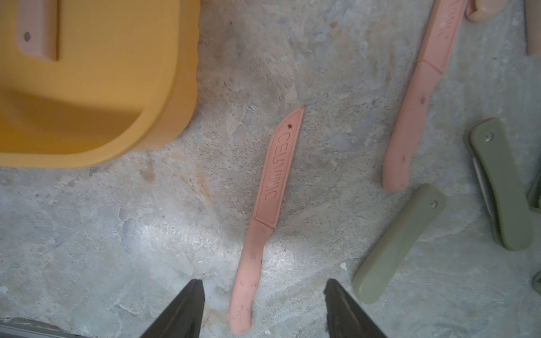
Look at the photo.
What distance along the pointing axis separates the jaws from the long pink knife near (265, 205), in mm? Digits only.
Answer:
60
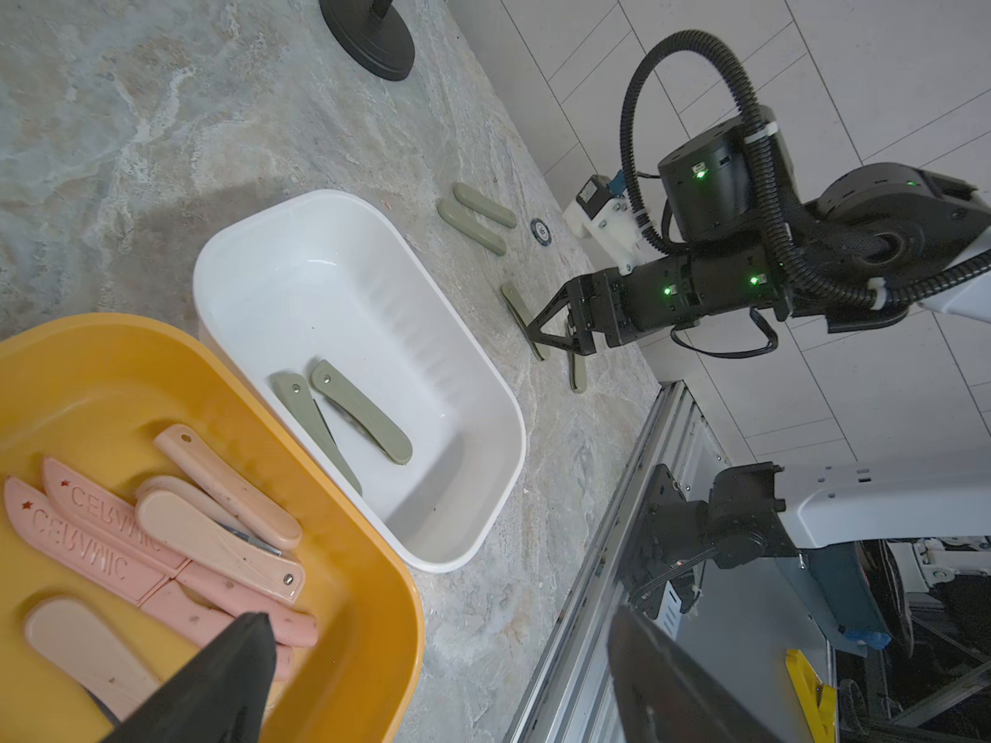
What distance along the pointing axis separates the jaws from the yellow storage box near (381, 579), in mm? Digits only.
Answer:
109
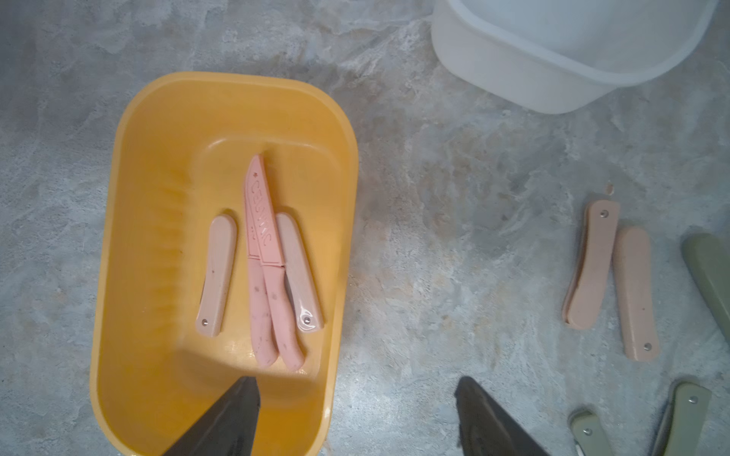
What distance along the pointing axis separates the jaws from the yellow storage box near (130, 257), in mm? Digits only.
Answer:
102
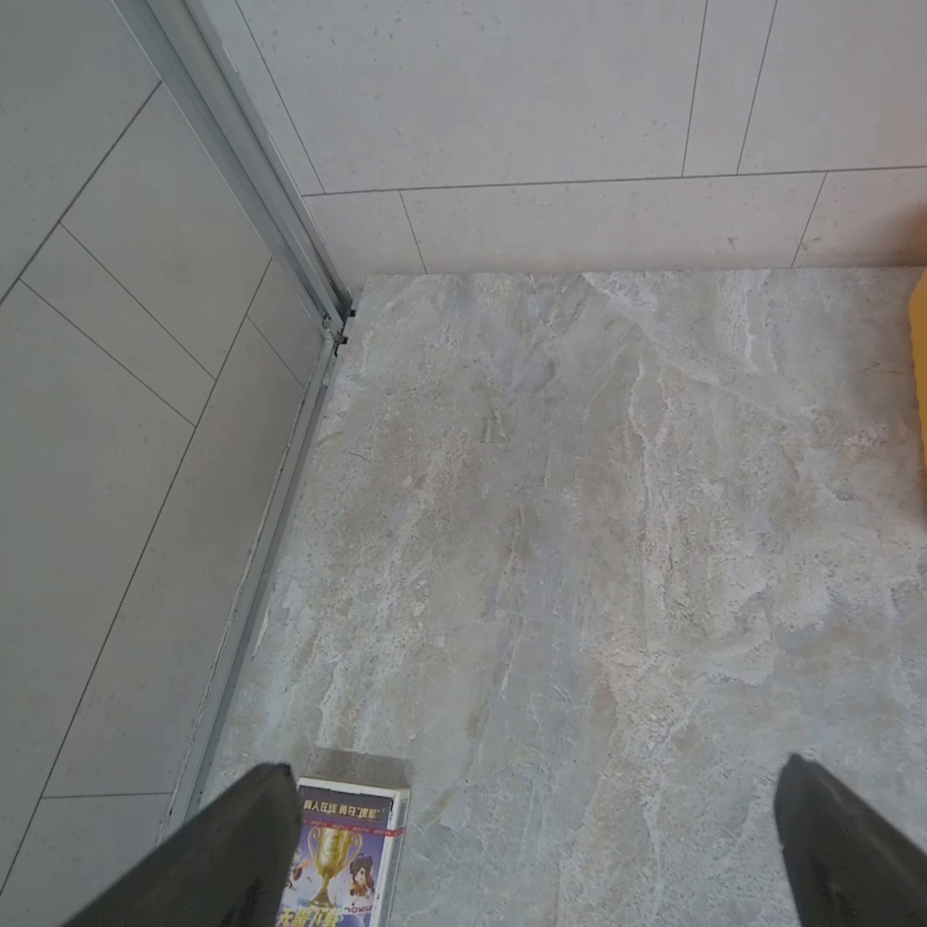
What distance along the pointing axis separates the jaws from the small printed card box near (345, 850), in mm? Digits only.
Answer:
90
